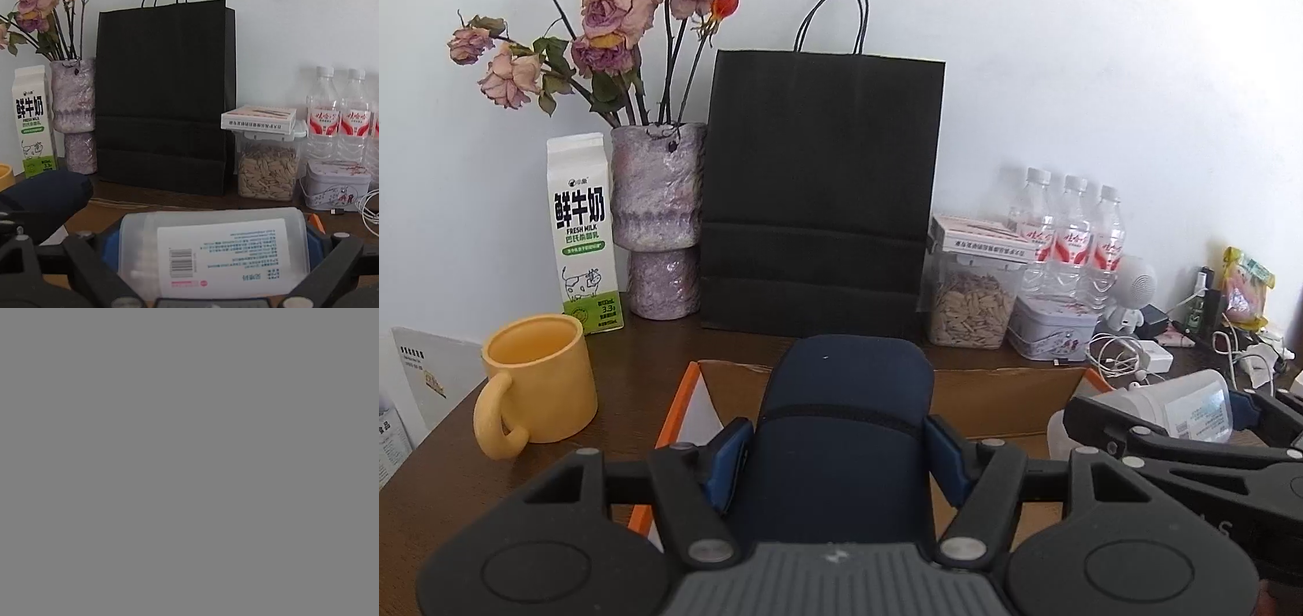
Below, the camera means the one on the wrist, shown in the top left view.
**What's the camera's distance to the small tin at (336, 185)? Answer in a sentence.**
From the viewpoint of this photo, the small tin at (336, 185) is 41.4 cm away.

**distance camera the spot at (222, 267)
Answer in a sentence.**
The spot at (222, 267) appears at a camera distance of 10.0 cm.

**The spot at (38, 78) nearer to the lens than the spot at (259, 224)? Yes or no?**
No.

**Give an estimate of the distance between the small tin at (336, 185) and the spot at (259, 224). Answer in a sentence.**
The real-world distance between the small tin at (336, 185) and the spot at (259, 224) is approximately 36.9 cm.

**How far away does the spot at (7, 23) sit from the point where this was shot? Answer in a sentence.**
The spot at (7, 23) is at a depth of 46.3 cm.

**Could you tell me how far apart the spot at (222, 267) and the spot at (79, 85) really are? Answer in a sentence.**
Taking depth into account, the spot at (222, 267) and the spot at (79, 85) are 51.0 cm apart.

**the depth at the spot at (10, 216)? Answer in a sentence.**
The spot at (10, 216) appears at a camera distance of 12.5 cm.

